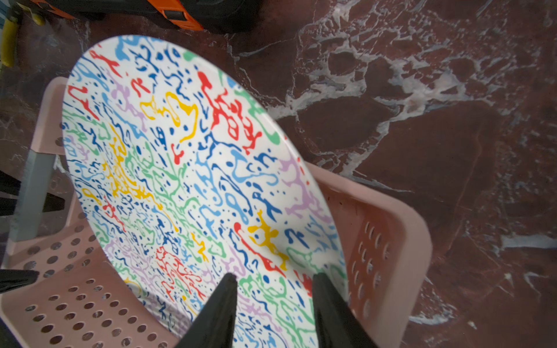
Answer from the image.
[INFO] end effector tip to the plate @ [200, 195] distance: 6.8cm
